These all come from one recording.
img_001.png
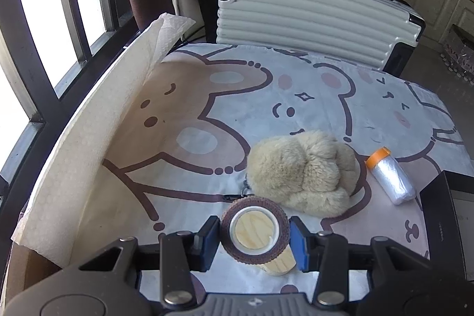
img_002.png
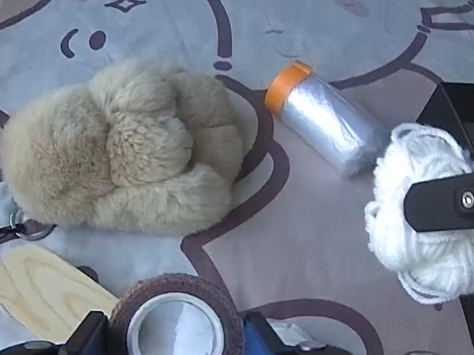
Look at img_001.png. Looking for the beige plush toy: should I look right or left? right
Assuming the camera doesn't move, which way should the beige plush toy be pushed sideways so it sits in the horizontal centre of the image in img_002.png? right
